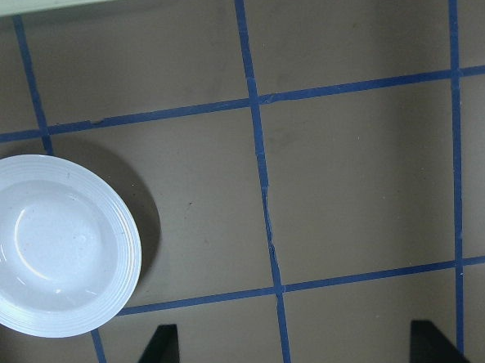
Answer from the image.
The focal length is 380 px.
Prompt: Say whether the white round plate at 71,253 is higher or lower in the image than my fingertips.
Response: In the image, the white round plate at 71,253 appears higher than the fingertips.

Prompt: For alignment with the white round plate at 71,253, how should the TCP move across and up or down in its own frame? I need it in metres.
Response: Move 0.25 metres to the left and 0.05 metres down.

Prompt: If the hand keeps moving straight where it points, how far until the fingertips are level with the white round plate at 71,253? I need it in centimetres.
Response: About 30 centimetres, forward only.

